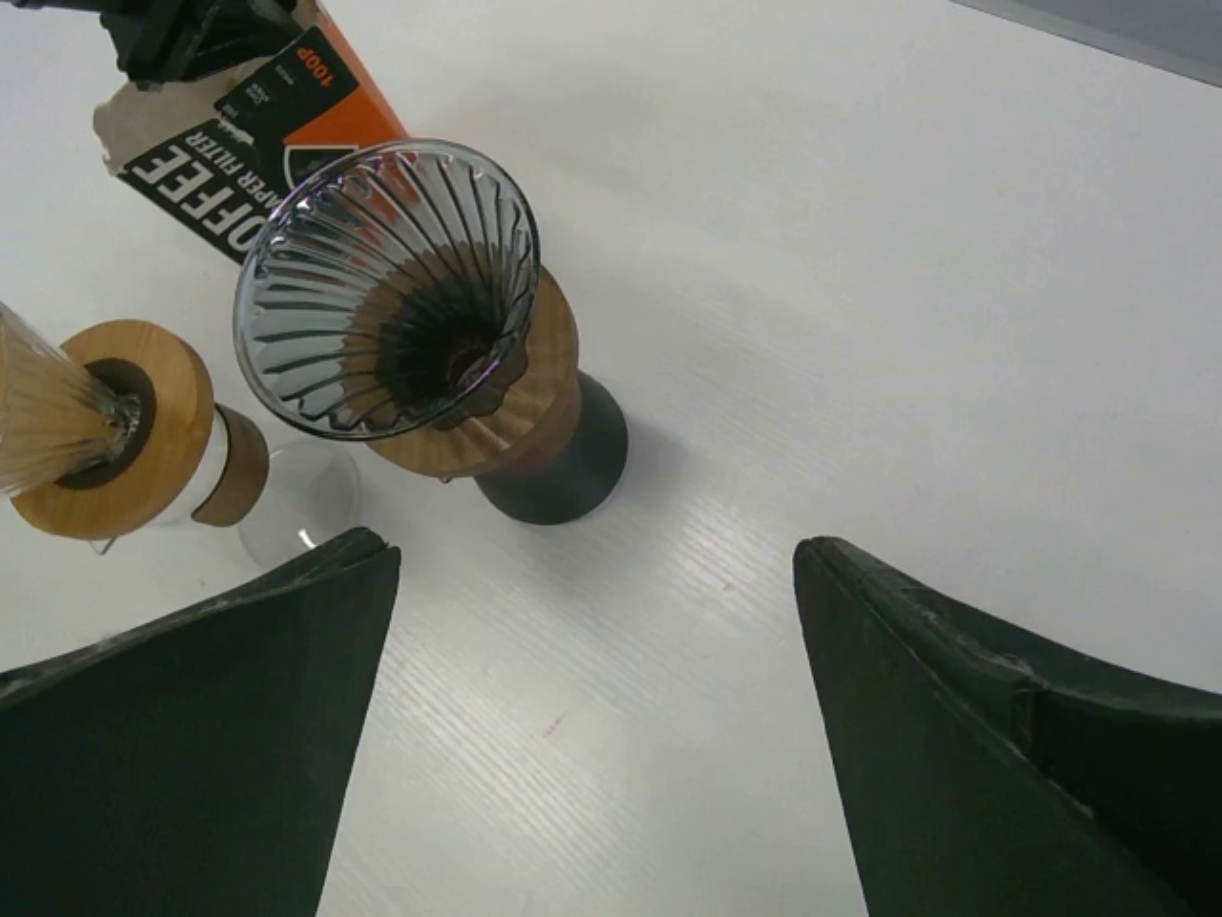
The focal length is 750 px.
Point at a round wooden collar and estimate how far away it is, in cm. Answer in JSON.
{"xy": [537, 419], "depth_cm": 28.3}
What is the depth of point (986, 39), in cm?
44.3
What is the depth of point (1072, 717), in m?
0.06
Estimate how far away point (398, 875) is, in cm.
38.4
